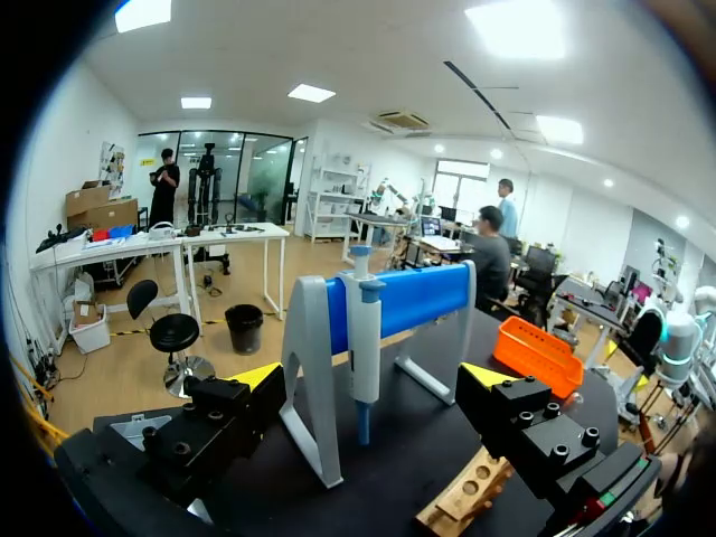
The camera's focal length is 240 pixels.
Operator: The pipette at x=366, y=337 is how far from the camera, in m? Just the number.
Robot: 0.195
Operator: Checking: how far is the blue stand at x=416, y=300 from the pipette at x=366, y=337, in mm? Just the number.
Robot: 104
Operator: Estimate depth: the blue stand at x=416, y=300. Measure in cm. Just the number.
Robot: 27.7
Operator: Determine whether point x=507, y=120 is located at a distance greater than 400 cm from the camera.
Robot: no
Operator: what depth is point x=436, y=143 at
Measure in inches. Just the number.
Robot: 171.3
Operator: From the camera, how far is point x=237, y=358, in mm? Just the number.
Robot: 1378
